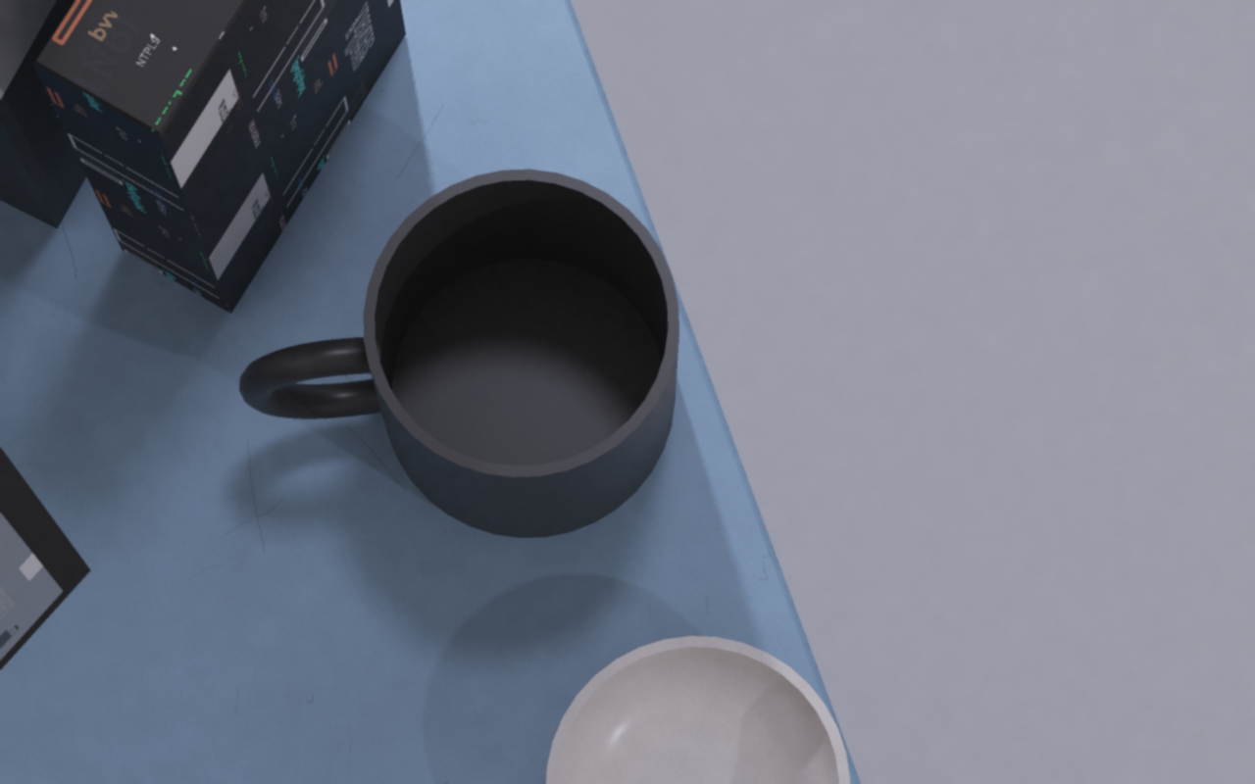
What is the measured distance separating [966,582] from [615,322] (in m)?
0.878

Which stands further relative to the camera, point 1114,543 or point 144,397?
point 1114,543

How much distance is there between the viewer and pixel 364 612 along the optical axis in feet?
3.886

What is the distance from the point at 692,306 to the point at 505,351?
888mm

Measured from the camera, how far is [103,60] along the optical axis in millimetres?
1021

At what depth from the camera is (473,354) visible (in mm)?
1196

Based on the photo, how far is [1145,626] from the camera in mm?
2048

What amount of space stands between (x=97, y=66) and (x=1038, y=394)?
1.106 m

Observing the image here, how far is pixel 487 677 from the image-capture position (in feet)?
3.874

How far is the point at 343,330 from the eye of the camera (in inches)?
47.31

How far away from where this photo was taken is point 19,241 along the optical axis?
1207mm

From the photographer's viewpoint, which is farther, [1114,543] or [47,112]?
[1114,543]

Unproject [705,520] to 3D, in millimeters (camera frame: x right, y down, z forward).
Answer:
(22, 37, 1190)

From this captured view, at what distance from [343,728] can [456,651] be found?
38 millimetres

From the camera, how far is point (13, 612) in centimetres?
102.3

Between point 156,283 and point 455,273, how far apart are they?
8.7 centimetres

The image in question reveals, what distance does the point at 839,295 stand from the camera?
2.083 meters

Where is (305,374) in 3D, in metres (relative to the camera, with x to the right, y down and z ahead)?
(-0.086, -0.005, 1.120)

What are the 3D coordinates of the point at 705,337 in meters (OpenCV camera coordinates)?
(0.039, -0.027, 2.078)

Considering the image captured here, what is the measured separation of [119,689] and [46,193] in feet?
0.462
